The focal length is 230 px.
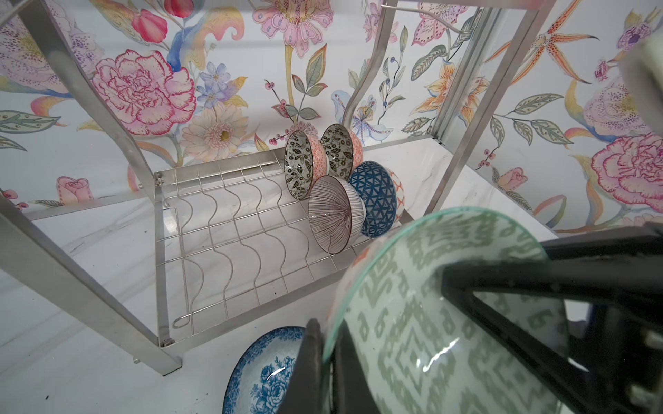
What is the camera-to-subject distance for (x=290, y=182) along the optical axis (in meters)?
0.469

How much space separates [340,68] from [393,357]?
21.18 inches

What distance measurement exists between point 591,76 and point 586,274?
605 mm

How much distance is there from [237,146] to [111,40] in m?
0.242

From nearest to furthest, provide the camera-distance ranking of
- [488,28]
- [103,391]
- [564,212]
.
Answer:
[103,391], [564,212], [488,28]

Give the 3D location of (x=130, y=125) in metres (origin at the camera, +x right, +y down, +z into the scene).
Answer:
(-0.354, -0.126, 0.415)

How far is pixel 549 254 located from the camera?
11.4cm

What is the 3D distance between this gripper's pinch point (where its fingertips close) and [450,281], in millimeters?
75

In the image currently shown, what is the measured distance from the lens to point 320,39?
0.470 metres

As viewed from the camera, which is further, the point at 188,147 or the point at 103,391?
the point at 188,147

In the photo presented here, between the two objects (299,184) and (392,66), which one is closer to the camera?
(299,184)

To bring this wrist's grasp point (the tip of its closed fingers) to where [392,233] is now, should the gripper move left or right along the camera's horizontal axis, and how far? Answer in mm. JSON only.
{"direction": "right", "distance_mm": 27}

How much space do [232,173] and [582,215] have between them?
75.0cm

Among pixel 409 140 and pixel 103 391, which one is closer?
pixel 103 391

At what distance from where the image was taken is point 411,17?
0.513m

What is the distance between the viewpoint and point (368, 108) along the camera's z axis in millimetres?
629

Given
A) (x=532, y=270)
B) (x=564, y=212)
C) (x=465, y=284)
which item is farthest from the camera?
(x=564, y=212)

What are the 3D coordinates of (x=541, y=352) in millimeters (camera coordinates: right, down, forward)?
(94, 63, 102)

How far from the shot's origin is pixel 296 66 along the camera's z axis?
0.481 metres

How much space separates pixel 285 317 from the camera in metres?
0.328

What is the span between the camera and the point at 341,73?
1.754 feet

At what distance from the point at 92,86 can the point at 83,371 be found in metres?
0.299

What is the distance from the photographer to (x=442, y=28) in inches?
21.99

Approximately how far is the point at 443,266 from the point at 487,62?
27.75 inches

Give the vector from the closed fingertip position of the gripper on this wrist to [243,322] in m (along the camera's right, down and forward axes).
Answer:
(-0.103, 0.088, 0.190)

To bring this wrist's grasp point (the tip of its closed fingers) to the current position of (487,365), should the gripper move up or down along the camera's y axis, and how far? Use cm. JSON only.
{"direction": "down", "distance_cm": 3.1}

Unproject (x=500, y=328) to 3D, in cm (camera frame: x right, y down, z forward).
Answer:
(8.2, 5.7, 11.0)
